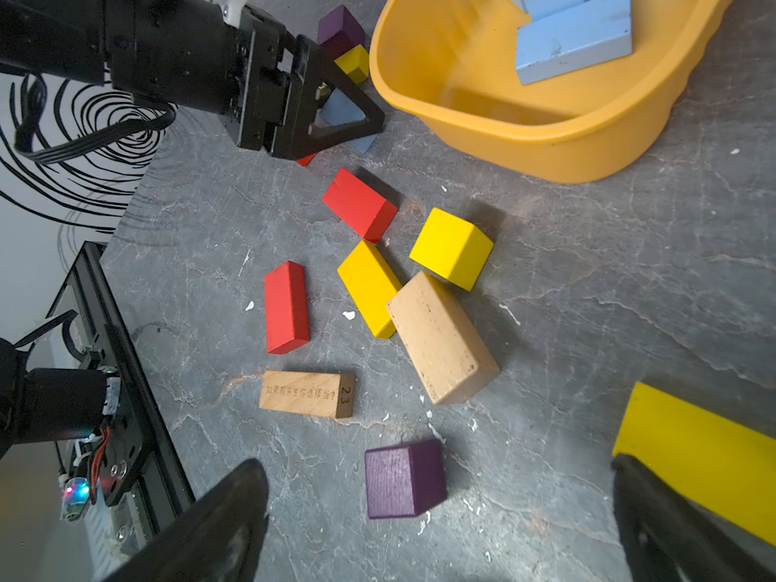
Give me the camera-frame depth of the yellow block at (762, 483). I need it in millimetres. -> 120 millimetres
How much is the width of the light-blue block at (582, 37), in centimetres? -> 3.2 centimetres
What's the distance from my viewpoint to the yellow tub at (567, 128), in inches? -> 5.2 inches
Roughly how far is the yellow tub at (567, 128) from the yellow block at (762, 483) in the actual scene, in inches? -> 5.2 inches
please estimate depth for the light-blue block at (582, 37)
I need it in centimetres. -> 19.2 centimetres
